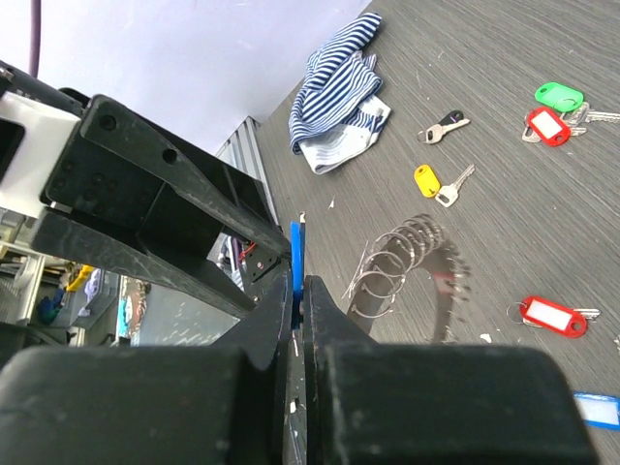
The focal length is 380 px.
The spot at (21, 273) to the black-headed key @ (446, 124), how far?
Around 171.7 in

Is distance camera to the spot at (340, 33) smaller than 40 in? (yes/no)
Yes

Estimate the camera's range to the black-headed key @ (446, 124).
Around 17.8 in

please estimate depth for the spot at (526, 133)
Around 15.0 in

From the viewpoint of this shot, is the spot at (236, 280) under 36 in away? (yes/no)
Yes

